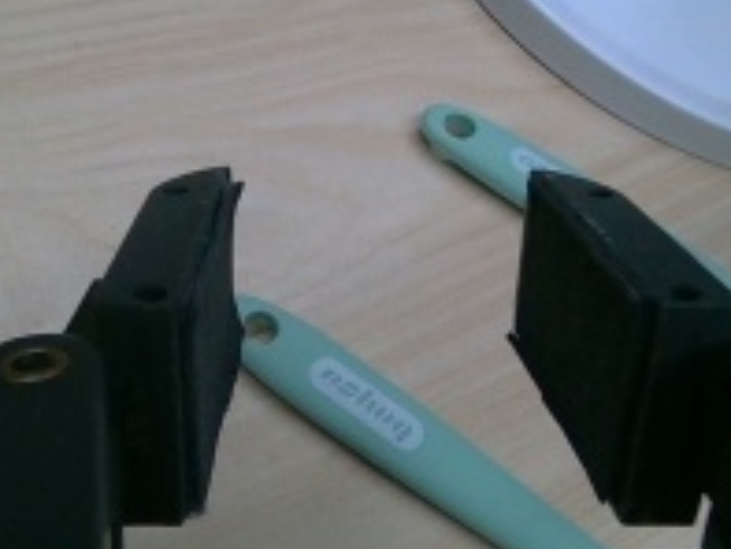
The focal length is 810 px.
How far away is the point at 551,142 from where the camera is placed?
206mm

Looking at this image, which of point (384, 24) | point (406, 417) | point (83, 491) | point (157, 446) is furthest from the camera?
point (384, 24)

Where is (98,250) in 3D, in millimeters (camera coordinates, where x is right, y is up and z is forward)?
(-54, 5, 158)

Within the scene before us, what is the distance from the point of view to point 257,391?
15.4cm

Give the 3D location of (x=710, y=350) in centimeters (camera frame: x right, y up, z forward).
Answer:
(3.4, -0.7, 8.2)

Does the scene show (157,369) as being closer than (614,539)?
Yes

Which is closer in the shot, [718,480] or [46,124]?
[718,480]

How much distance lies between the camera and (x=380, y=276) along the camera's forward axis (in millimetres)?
174

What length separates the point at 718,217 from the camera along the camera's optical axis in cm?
21.1

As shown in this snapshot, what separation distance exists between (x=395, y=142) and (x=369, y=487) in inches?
3.22

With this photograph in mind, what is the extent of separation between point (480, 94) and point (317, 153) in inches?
1.98

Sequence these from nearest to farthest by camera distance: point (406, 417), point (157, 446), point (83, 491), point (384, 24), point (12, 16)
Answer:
point (83, 491) → point (157, 446) → point (406, 417) → point (12, 16) → point (384, 24)

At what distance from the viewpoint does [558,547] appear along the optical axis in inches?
5.96

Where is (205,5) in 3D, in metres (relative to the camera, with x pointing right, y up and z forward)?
(-0.040, 0.067, 0.195)

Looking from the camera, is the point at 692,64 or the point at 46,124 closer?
the point at 46,124

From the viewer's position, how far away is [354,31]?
205 millimetres

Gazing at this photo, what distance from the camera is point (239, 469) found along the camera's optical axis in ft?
0.48

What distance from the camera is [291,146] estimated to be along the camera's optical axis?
183 mm

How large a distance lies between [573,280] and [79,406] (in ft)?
0.19

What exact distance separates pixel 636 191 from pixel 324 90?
0.08m

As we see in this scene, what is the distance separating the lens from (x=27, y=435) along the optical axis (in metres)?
0.06

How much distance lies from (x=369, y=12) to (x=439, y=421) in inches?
4.40
